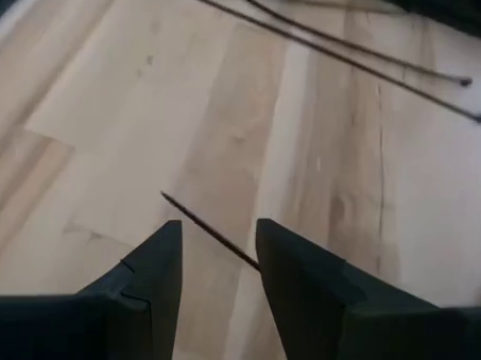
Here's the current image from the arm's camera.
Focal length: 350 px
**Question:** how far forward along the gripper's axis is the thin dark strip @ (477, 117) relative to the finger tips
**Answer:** Around 17.2 centimetres to go.

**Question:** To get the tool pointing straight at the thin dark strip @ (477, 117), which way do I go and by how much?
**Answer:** I'd say 21.6 centimetres right and 0.1 centimetres up.

